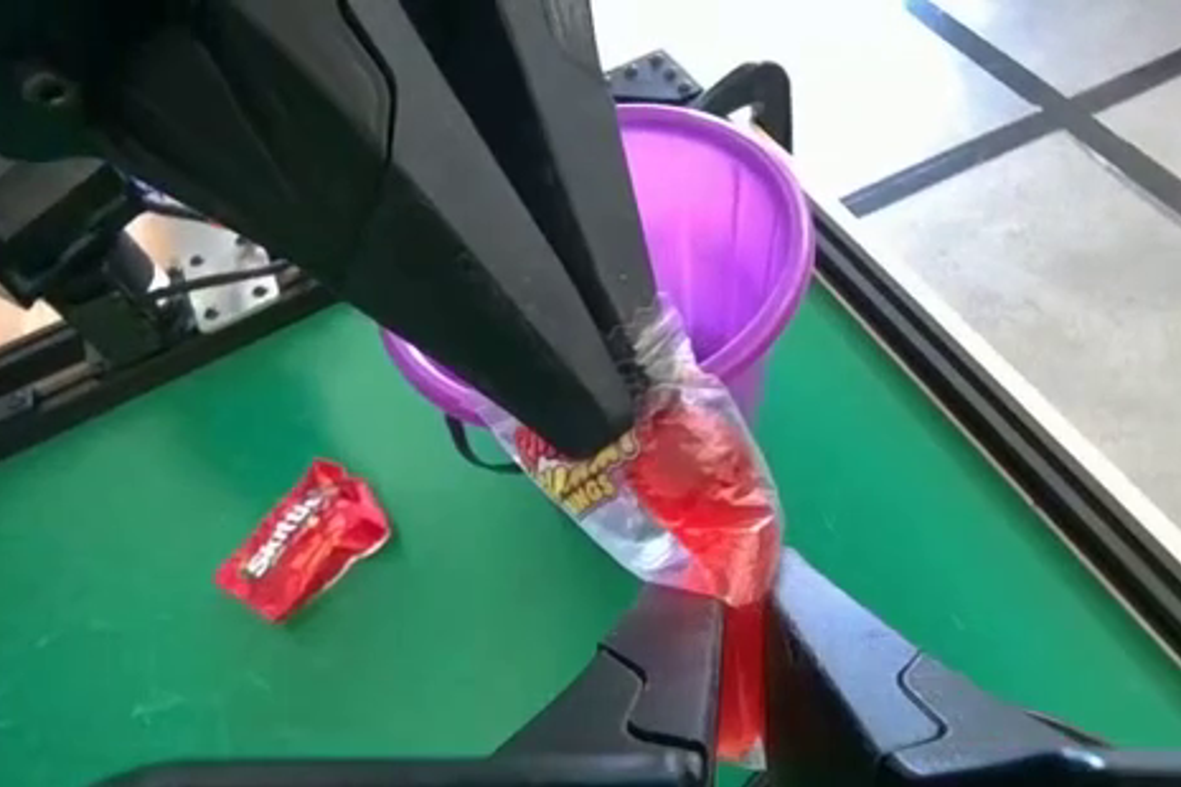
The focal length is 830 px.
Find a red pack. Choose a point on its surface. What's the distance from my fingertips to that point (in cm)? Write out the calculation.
Where the fingertips would meet: at (754, 592), depth ≈ 10.9 cm
Red pack: at (326, 529), depth ≈ 40.5 cm
Ahead = object depth - fingertip depth = 40.5 - 10.9 = 29.6 cm
Right of the fingertips ≈ -18.1 cm
Down from the fingertips ≈ 2.0 cm
Straight-line distance = sqrt(ahead^2 + right^2 + down^2) = sqrt(29.6^2 + (-18.1)^2 + 2.0^2) = 34.8 cm
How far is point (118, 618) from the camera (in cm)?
40.7
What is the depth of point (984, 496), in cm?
38.4
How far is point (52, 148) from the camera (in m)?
0.096
